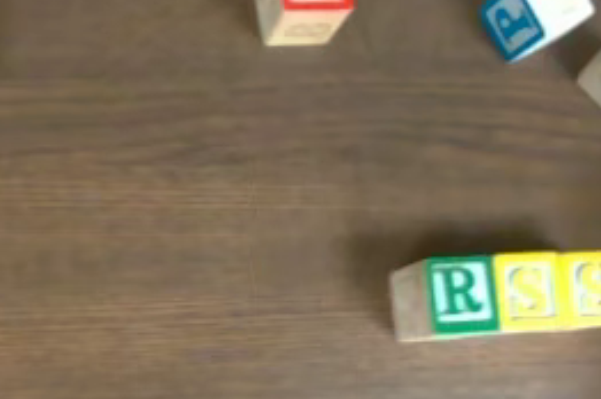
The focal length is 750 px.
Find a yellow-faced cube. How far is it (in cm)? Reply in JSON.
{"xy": [592, 269], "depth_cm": 30.4}
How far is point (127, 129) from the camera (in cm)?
29.8
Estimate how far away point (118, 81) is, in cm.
30.1
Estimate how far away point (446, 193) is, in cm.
32.8
